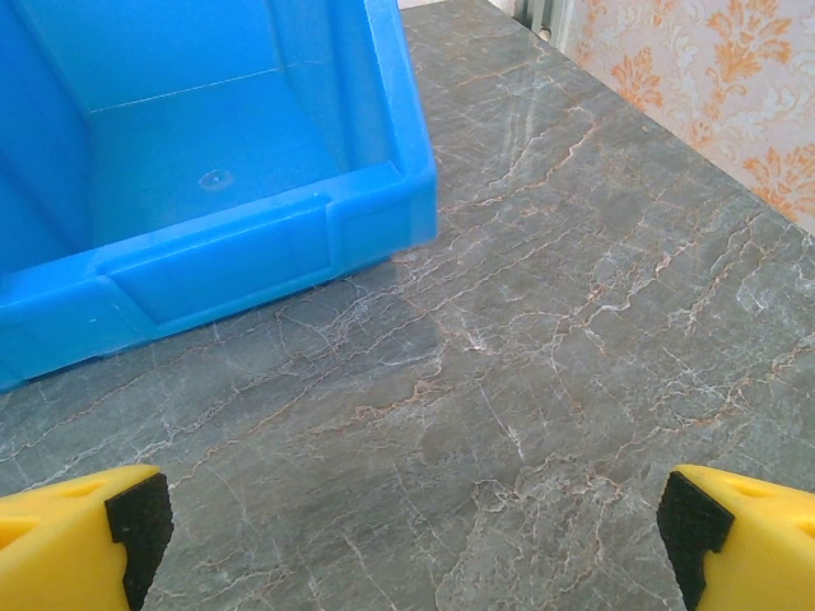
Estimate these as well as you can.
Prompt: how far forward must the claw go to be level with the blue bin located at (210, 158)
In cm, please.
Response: ~21.7 centimeters

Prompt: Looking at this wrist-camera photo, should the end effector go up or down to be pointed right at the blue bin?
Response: Up

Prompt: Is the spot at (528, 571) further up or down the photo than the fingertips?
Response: Down

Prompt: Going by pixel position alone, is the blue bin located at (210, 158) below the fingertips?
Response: No

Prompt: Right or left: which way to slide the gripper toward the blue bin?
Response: Left

